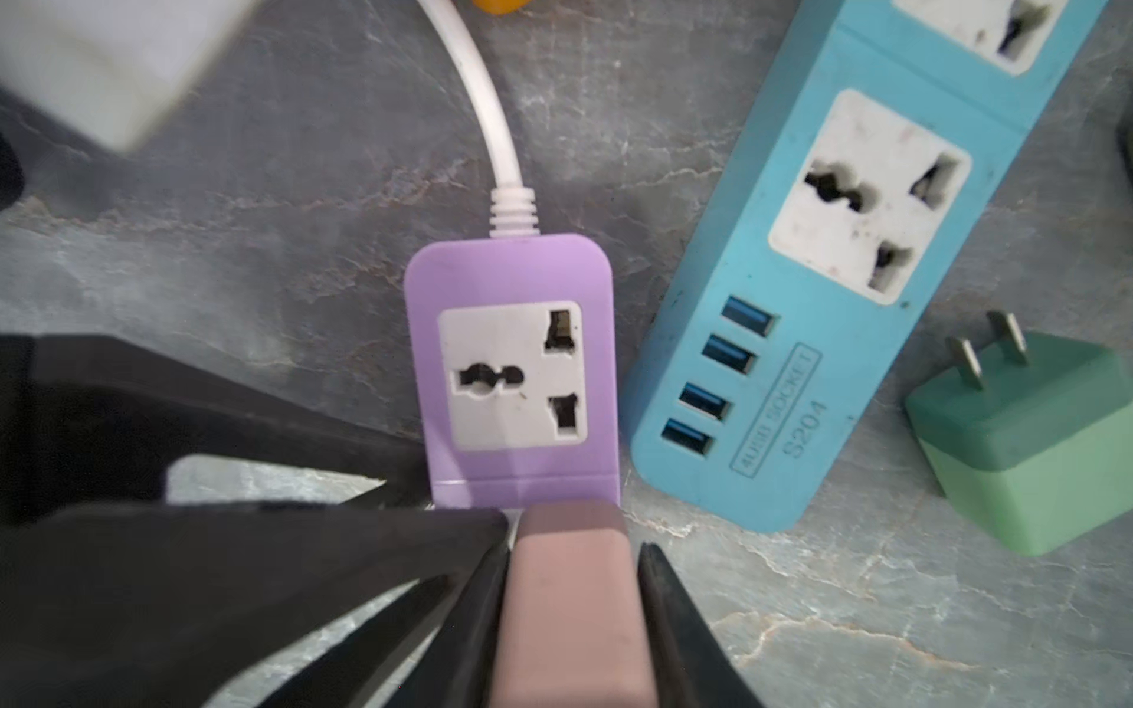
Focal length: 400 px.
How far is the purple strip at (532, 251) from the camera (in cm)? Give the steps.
True size ≈ 4.3 cm
Endpoints: (412, 257), (602, 249)
Apparent size = √((602 - 412)² + (257 - 249)²) = 190 px
Distance from the camera = focal length · true size / apparent size = 400 · 4.3 / 190 = 9.1 cm
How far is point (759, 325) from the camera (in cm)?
9.5
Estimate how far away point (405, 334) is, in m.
0.126
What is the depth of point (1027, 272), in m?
0.120
